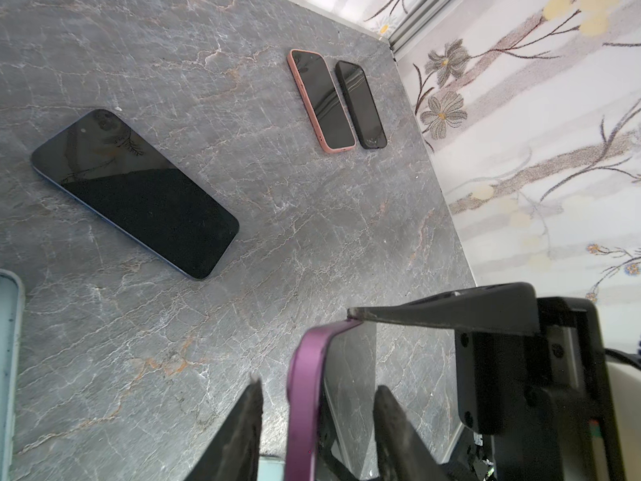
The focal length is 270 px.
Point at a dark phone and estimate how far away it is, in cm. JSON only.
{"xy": [97, 159], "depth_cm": 21.4}
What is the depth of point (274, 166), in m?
0.34
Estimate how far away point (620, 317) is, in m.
0.55
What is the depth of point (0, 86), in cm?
19.5
